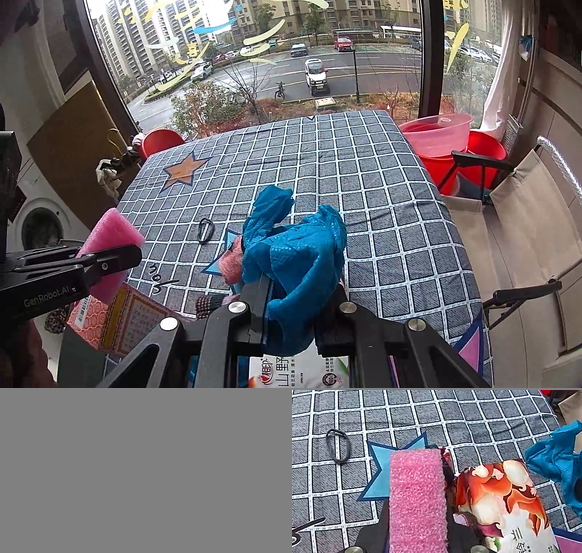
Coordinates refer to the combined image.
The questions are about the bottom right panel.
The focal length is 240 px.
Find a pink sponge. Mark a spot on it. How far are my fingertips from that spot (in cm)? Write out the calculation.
Where the fingertips would meet: at (414, 508), depth: about 13.1 cm
Pink sponge: at (417, 531), depth: about 8.1 cm
Forward = object depth - fingertip depth = 8.1 - 13.1 = -5.0 cm
Right of the fingertips: about 0.1 cm
Down from the fingertips: about -0.5 cm
Distance = sqrt(forward^2 + right^2 + down^2) = sqrt((-5.0)^2 + 0.1^2 + (-0.5)^2) = 5.0 cm
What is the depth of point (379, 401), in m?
0.365
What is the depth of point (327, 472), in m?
0.291
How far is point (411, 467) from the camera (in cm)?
9.5
